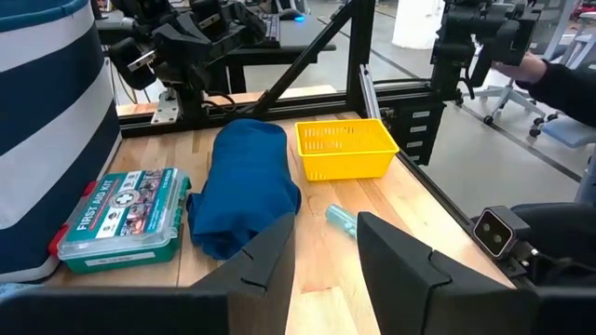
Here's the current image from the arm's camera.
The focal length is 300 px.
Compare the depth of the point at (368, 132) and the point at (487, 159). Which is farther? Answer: The point at (487, 159).
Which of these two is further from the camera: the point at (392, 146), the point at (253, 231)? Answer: The point at (392, 146).
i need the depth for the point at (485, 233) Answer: 356 mm.
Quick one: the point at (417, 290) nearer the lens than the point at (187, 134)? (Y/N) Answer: Y.
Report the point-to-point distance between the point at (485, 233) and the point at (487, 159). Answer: 1938 mm.
